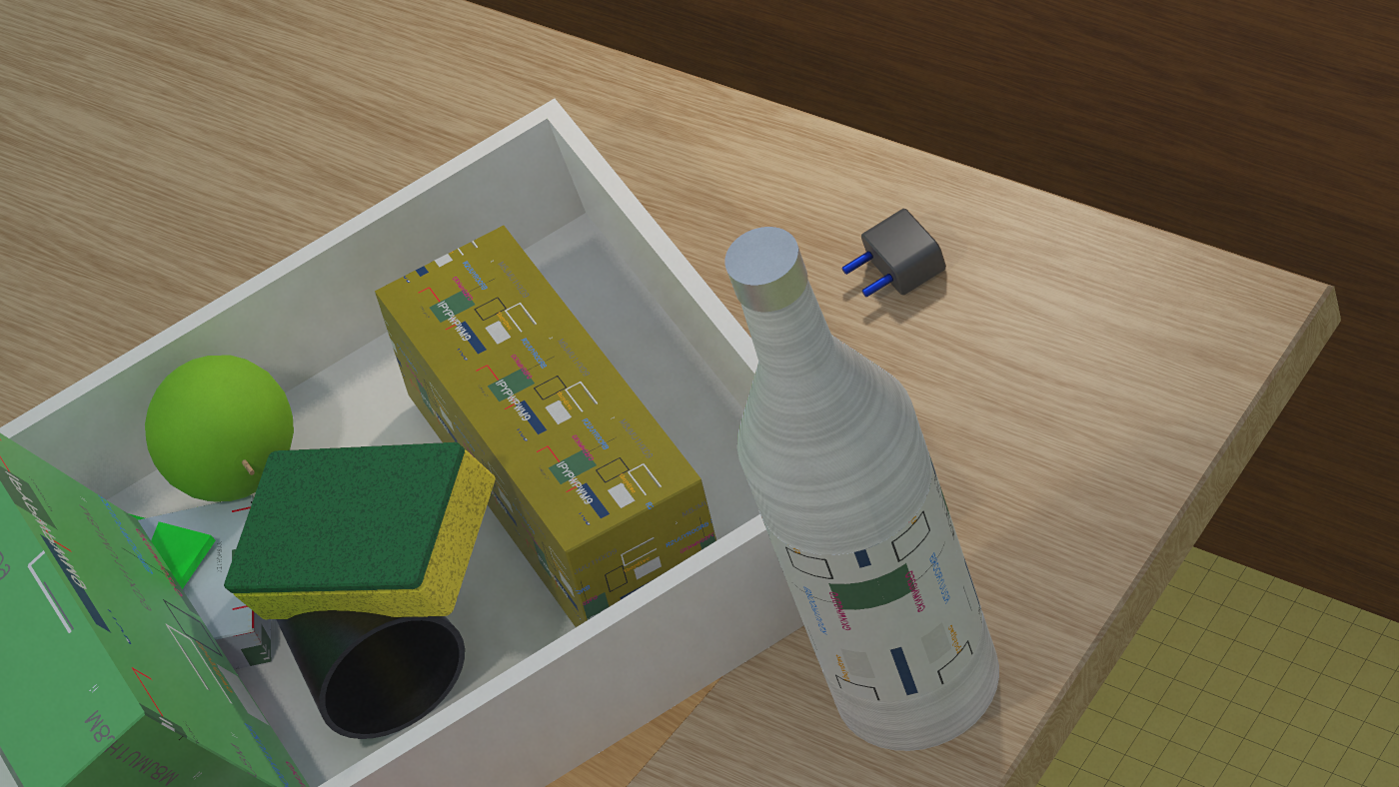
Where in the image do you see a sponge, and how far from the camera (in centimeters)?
[361,530], 189.9 centimeters

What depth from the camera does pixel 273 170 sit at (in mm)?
2205

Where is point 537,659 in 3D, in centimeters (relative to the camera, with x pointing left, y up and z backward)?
(7.2, -11.8, -186.6)

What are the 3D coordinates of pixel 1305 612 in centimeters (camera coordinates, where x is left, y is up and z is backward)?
(-37.4, -13.5, -260.8)

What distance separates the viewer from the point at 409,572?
1.869 m

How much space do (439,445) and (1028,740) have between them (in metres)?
0.295

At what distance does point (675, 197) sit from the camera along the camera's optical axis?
2123 mm

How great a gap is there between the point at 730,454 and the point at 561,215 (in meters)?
0.184

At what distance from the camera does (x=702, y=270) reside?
6.849 feet

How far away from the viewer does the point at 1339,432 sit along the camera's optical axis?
2.454 metres

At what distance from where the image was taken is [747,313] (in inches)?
66.49

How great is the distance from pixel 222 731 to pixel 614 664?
0.579 feet

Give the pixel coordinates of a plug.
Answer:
(899, 254)

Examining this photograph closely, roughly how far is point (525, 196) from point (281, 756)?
0.341 m

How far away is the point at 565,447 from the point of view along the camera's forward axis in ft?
6.327

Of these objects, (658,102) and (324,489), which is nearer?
(324,489)

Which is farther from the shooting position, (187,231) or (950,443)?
(187,231)

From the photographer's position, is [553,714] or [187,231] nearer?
[553,714]

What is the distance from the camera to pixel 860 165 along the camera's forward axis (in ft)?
6.906
